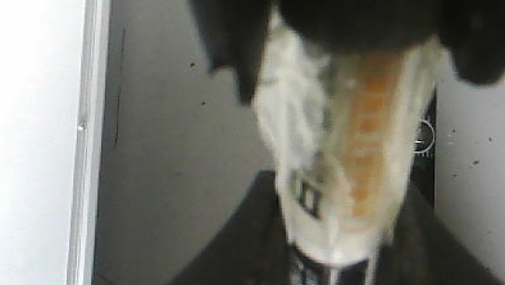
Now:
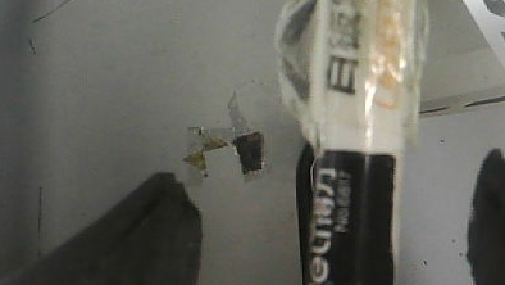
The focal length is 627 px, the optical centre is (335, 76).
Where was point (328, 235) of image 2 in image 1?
moved
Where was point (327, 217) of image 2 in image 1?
moved
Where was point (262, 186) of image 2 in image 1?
hidden
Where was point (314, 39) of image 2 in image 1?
moved
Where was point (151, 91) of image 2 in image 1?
out of view
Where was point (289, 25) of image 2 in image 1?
moved
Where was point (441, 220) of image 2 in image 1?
out of view
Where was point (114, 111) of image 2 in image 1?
out of view
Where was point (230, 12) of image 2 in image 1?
out of view
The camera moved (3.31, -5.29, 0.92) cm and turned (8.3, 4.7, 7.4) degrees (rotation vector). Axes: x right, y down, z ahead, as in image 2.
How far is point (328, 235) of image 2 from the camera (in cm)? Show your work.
Match in image 1: it moved, so can't triangulate
Depth by eye ~ 9.9 cm
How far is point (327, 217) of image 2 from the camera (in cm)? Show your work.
Match in image 1: it moved, so can't triangulate
Depth by eye ~ 10.0 cm
